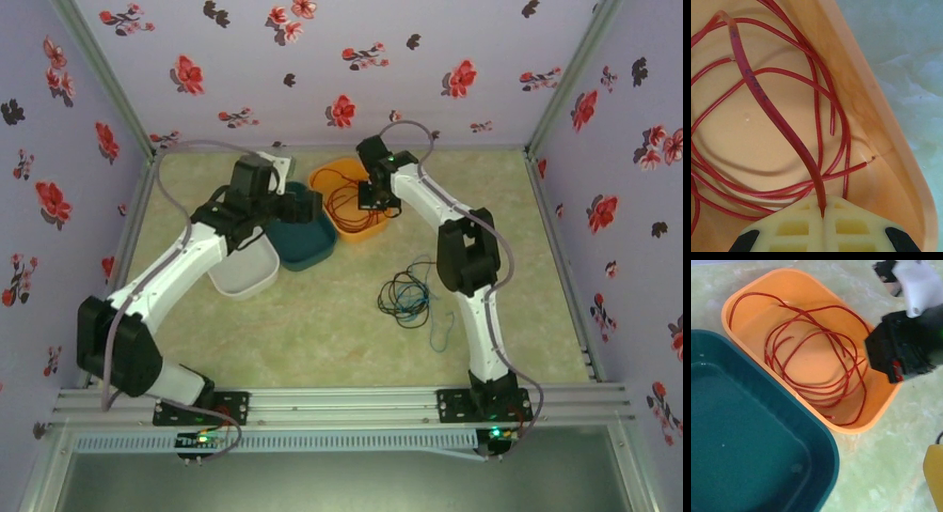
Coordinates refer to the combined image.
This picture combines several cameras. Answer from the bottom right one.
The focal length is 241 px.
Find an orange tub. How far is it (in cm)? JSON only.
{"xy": [789, 281], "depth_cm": 37.4}
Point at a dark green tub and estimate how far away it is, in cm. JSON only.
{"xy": [716, 422], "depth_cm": 30.1}
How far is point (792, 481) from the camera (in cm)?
29.2
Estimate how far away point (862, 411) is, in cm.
34.6
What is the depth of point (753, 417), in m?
0.313
